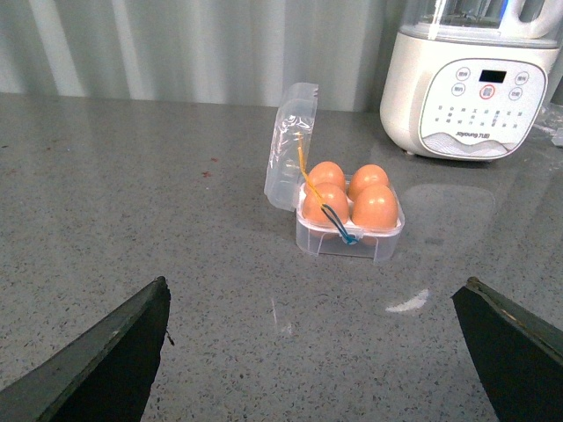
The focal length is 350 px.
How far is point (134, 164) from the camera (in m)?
0.477
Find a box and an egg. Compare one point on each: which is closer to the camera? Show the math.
Box: at (294, 116), depth ≈ 27.3 cm
Egg: at (370, 175), depth ≈ 34.7 cm
Comparison: 27.3 < 34.7
Closer to the camera: box
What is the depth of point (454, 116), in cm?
47.0
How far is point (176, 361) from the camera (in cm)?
23.0
